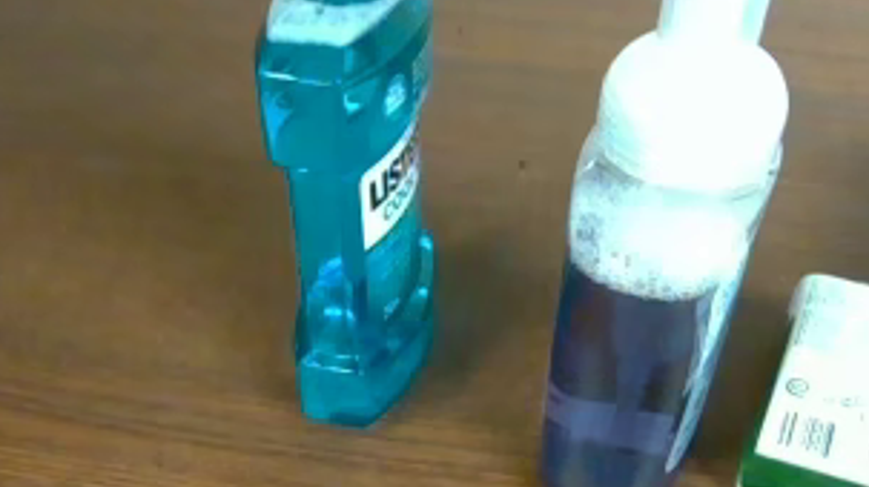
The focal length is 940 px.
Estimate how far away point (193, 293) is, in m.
0.343
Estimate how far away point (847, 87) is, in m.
0.455
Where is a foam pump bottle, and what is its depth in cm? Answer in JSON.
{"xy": [666, 247], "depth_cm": 20.5}
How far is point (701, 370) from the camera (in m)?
0.235
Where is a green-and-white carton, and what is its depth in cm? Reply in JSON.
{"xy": [864, 399], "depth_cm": 27.0}
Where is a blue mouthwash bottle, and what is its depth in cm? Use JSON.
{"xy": [351, 190], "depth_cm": 23.6}
